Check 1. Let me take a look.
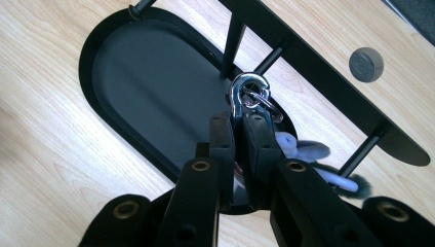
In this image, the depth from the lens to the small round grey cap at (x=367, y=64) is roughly 12.1 in.
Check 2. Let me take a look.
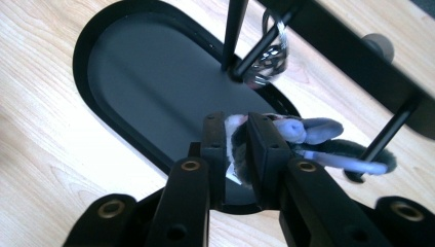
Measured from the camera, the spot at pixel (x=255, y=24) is 11.4 in away.
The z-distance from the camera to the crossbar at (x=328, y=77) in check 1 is 4.3 in.
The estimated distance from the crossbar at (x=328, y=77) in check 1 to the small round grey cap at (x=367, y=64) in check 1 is 10.1 in.
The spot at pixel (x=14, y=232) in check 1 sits 10.9 in from the camera.
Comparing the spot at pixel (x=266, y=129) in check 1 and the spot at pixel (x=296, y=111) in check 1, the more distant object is the spot at pixel (x=296, y=111) in check 1.
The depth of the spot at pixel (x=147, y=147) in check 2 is 10.8 in.
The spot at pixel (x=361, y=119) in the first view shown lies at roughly 4.6 in from the camera.
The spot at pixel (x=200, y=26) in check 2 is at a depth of 11.0 in.
